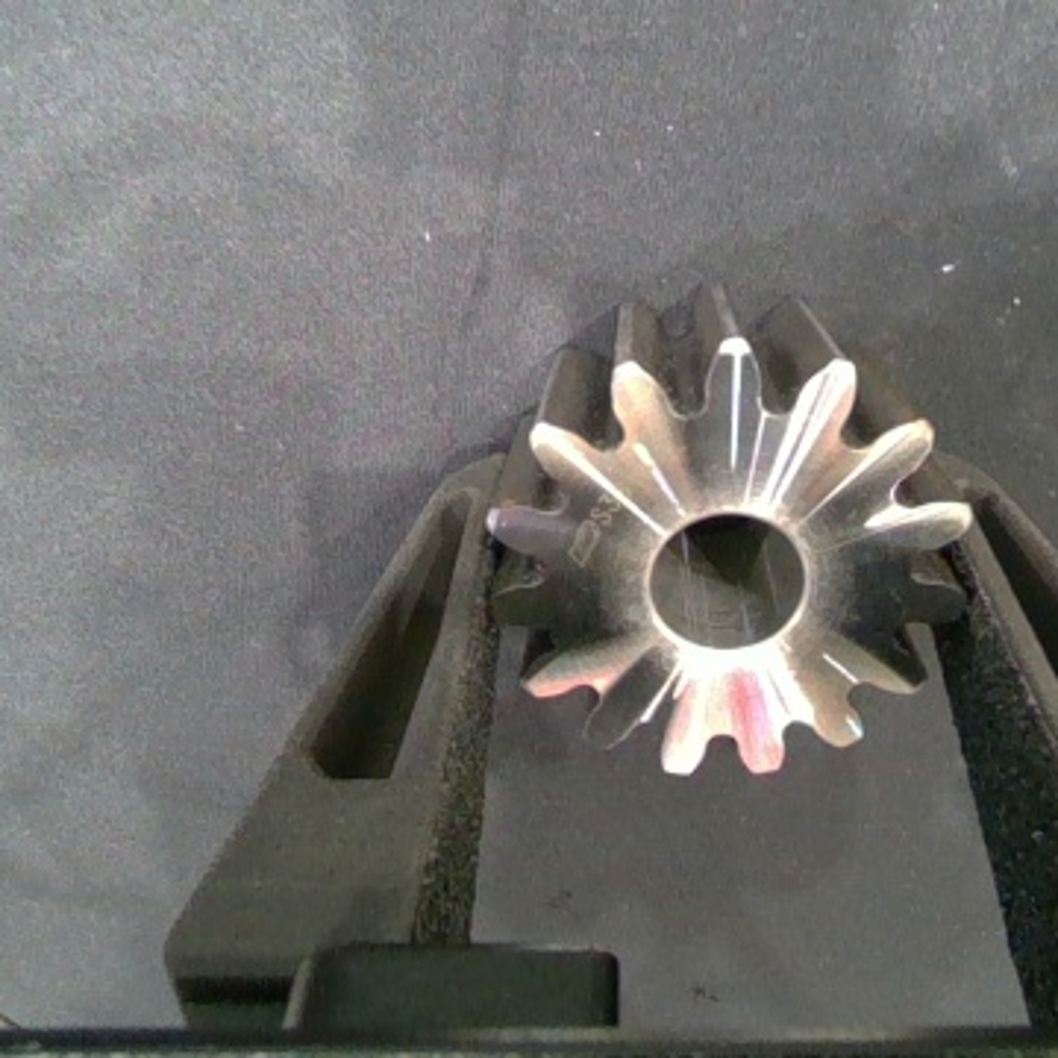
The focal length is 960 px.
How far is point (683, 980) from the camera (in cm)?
16.9
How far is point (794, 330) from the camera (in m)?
0.10
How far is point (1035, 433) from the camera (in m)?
0.12
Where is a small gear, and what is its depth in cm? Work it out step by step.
Pixel: (727, 571)
Edge pixels: (549, 386), (859, 683)
Span in the image = sqrt((859 - 549)^2 + (683 - 386)^2) = 429 px
Real span: about 4.5 cm
Distance from the camera = focal length * real span / span in the image = 960 * 4.5 / 429 = 10.1 cm
